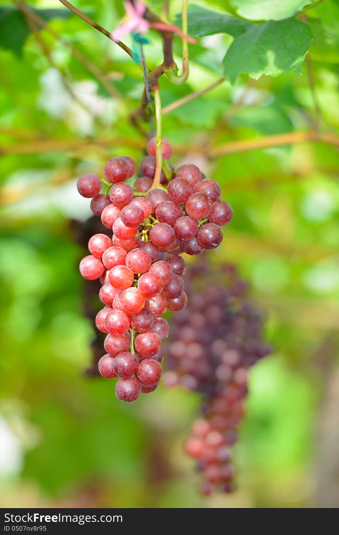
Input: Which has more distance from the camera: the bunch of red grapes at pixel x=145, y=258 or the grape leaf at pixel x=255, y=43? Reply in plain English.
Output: Between the grape leaf at pixel x=255, y=43 and the bunch of red grapes at pixel x=145, y=258, the one lying at greater depth is the grape leaf.
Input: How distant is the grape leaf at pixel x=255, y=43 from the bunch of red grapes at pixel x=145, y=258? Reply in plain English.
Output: The 3D distance between the bunch of red grapes at pixel x=145, y=258 and the grape leaf at pixel x=255, y=43 comes to 20 cm.
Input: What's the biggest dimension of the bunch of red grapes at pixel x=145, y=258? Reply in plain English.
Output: The maximum extent of the bunch of red grapes at pixel x=145, y=258 is roughly 18 cm.
